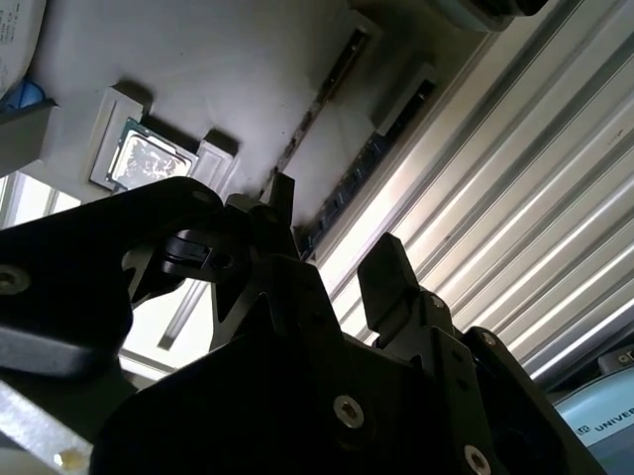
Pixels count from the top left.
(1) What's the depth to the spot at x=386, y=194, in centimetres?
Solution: 22.5 centimetres
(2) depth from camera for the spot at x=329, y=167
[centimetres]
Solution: 21.1 centimetres
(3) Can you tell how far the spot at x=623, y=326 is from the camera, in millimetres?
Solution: 277 millimetres
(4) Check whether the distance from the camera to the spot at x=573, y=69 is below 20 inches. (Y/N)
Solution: Y
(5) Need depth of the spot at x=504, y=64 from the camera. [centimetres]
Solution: 19.0 centimetres
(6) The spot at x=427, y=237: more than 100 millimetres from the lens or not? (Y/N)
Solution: Y
